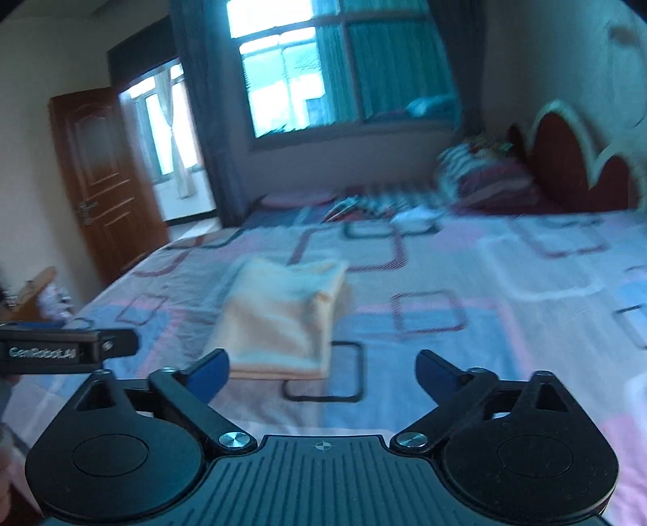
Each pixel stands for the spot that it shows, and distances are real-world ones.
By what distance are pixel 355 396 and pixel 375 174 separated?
2.094 m

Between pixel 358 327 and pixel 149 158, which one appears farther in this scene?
pixel 149 158

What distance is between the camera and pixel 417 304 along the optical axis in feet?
1.590

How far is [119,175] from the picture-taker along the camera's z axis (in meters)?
2.113

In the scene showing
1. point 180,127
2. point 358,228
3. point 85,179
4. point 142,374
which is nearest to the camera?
point 142,374

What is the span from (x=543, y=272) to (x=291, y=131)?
210.4cm

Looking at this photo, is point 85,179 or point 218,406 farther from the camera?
point 85,179

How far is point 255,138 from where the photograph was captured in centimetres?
218.3

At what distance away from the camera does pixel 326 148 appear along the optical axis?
212.3cm

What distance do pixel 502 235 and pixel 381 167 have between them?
1677 millimetres

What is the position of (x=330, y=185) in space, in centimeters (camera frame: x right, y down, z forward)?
(5.5, -71.8, 224.3)

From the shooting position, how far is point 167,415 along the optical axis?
7.0 cm

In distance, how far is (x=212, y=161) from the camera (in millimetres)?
2106

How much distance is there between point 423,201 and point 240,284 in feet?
4.945

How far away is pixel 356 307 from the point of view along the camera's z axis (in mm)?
503

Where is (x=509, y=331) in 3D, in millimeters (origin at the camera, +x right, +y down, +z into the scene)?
(275, 77, 381)

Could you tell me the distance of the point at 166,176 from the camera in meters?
3.878

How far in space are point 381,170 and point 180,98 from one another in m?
3.147

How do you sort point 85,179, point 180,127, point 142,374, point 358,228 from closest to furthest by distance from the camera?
point 142,374, point 358,228, point 85,179, point 180,127

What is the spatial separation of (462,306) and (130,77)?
308.2cm

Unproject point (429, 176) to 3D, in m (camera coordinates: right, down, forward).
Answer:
(0.815, -0.793, 2.134)

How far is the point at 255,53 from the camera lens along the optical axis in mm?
1910
